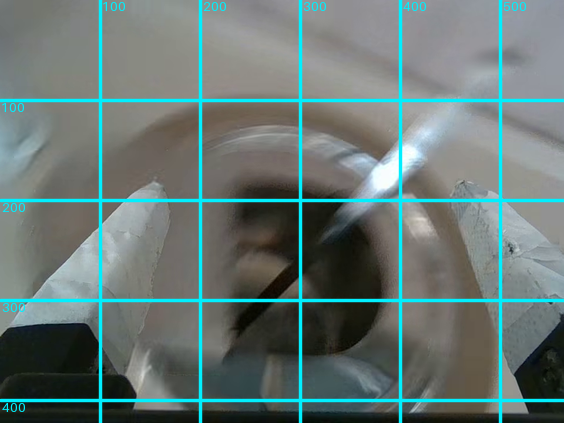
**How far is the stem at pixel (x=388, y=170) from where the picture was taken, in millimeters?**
333

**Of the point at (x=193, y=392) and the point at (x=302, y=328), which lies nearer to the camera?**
point at (x=193, y=392)

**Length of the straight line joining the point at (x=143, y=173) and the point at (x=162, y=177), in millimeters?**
13

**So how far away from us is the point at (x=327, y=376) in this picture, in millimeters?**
238

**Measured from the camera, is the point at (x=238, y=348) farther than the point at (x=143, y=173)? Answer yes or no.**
no

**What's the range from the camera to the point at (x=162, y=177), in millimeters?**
280

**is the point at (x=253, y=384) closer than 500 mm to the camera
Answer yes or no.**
yes

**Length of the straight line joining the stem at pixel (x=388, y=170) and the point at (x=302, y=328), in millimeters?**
161

